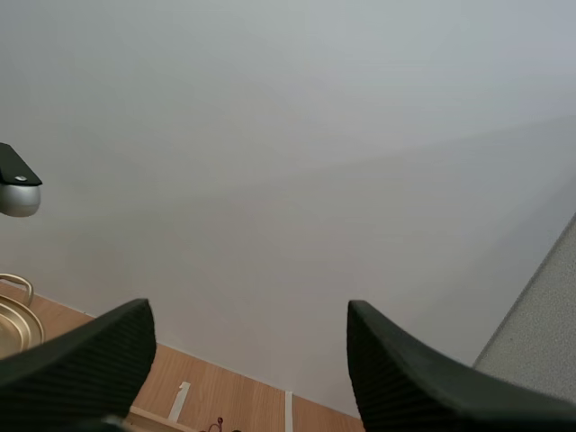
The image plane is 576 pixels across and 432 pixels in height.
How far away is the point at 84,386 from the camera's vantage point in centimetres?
8.0

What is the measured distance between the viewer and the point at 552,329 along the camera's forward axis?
49.0 centimetres

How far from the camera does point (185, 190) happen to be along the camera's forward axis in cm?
48.7

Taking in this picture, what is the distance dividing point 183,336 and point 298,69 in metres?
0.430

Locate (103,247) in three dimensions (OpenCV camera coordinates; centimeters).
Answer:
(-27.6, 4.1, 51.1)

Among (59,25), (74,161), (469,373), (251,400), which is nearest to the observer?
(469,373)

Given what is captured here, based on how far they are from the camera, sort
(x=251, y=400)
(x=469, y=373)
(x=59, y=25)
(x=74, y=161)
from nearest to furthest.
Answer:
(x=469, y=373) < (x=59, y=25) < (x=74, y=161) < (x=251, y=400)

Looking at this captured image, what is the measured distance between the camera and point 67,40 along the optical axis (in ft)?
1.416

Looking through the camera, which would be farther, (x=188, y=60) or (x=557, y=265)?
(x=557, y=265)

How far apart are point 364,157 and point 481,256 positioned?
0.786 feet

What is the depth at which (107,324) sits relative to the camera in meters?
0.089

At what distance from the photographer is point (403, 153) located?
474mm

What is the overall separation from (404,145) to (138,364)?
17.38 inches

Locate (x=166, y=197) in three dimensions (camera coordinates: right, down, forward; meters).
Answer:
(-0.173, -0.031, 0.490)

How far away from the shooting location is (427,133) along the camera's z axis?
1.530 ft

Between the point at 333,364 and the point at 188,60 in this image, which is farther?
the point at 333,364

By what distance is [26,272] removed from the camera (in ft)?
1.706

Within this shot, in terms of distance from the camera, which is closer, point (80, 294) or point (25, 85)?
point (25, 85)

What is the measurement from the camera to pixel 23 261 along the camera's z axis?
516 millimetres

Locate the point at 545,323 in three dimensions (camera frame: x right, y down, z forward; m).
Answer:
(0.370, 0.151, 0.500)

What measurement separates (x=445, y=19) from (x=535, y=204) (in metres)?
0.288

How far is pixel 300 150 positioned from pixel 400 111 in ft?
0.462

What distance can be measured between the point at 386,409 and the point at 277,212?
1.389 feet
